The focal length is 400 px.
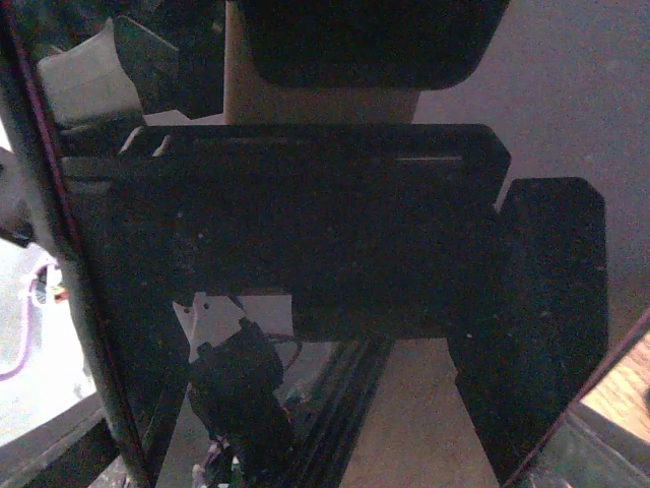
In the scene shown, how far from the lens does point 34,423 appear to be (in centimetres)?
39.5

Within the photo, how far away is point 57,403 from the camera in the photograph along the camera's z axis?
1.293 ft

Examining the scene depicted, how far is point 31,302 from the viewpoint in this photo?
0.49 meters

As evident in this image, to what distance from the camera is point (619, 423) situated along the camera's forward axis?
0.22m
